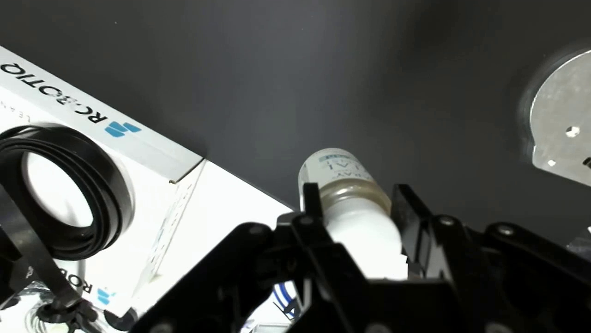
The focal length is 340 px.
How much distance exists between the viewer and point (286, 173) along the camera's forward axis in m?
0.54

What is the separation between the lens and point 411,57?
0.44 m

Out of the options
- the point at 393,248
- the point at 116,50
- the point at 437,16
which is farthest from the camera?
the point at 116,50

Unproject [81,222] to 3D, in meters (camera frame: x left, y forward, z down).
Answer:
(0.343, 0.538, 0.087)

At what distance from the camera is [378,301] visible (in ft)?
0.26

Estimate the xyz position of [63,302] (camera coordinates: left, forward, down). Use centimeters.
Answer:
(37.6, 54.4, 21.5)

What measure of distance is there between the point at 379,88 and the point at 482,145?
0.17 metres

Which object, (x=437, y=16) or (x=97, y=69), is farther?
(x=97, y=69)

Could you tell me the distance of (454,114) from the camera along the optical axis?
463 mm

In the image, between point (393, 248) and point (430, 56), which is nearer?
point (393, 248)

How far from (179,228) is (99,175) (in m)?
0.22

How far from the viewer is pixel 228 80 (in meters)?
0.49

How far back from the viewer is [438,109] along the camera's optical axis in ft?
1.52

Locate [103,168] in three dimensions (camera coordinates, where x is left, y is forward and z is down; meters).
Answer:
(0.262, 0.458, 0.001)

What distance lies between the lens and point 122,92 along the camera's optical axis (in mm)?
530

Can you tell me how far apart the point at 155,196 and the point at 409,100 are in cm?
38.4

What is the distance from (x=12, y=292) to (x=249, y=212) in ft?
1.24

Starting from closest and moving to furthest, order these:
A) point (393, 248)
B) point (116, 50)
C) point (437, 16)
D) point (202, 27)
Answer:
point (393, 248) < point (437, 16) < point (202, 27) < point (116, 50)

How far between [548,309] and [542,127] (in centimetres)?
41.8

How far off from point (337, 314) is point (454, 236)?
58 millimetres

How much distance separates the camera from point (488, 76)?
1.436ft

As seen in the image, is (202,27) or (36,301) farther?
(36,301)

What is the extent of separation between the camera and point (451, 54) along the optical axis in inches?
17.10
